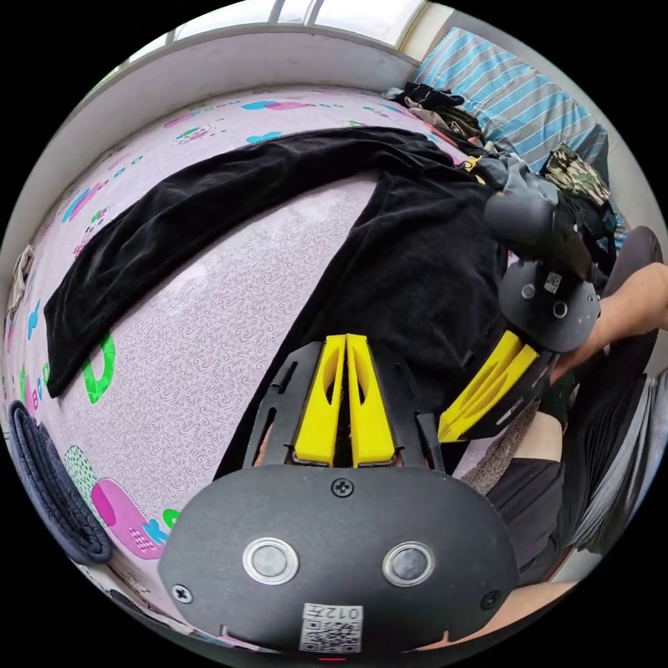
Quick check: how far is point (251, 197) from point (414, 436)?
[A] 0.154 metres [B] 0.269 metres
B
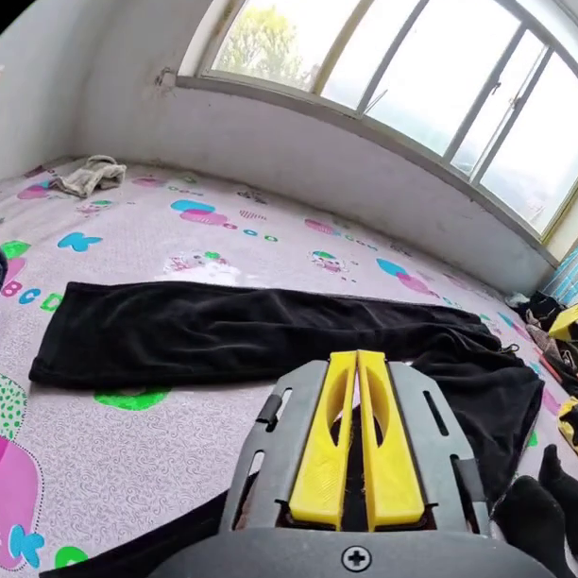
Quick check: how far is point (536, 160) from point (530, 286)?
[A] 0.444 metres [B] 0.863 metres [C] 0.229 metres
B
